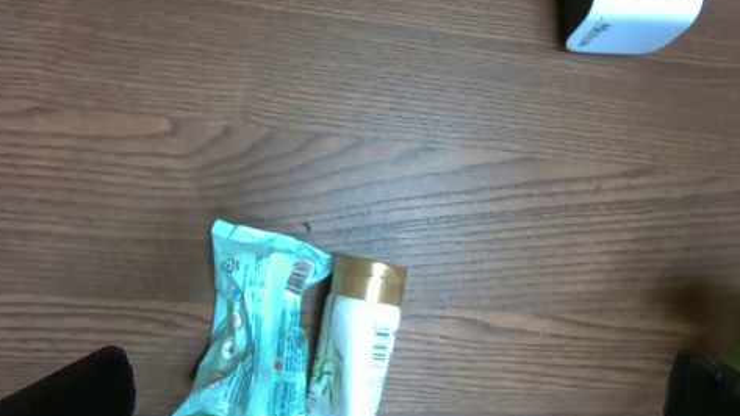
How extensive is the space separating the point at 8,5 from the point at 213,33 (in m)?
0.130

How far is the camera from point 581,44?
38.8cm

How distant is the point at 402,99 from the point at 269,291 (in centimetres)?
16.8

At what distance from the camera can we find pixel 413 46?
0.380 metres

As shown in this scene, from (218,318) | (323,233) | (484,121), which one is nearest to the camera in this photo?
(218,318)

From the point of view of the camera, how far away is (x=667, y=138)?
1.338 feet

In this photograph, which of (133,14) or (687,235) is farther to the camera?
(687,235)

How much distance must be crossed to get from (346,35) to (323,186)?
11.4 centimetres

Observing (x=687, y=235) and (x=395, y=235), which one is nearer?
(x=395, y=235)

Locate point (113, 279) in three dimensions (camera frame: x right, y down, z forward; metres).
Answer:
(-0.165, 0.046, 0.335)

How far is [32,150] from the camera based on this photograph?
0.334 m

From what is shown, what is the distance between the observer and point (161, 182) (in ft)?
1.131

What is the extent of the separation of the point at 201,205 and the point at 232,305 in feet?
0.239

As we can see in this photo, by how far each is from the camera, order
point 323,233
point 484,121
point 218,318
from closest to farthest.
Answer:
point 218,318
point 323,233
point 484,121

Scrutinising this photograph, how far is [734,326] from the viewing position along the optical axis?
403 millimetres

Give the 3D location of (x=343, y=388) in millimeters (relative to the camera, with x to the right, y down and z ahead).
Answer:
(-15, 107, 304)

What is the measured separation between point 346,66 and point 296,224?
0.121m

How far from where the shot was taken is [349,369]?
0.303 m

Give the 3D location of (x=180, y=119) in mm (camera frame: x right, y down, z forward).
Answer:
(-128, -60, 350)

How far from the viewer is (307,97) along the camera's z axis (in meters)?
0.364

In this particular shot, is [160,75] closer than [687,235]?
Yes

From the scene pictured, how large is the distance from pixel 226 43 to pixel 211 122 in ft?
0.191

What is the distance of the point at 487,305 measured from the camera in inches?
14.66
